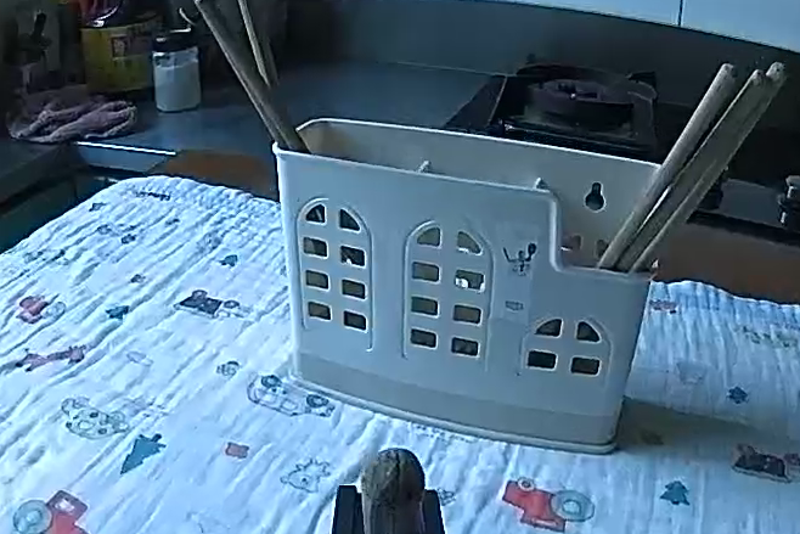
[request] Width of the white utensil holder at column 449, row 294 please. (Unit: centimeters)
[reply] Looks like 18.6 centimeters.
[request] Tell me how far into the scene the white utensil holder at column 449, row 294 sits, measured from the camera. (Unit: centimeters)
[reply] 36.7 centimeters from the camera.
